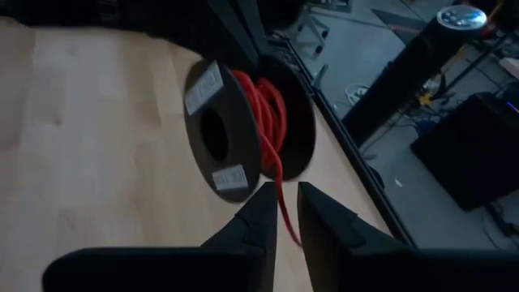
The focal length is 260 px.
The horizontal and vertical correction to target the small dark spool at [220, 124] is 0.028 metres to the left and 0.025 metres up.
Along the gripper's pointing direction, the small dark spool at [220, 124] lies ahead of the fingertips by 0.014 metres.
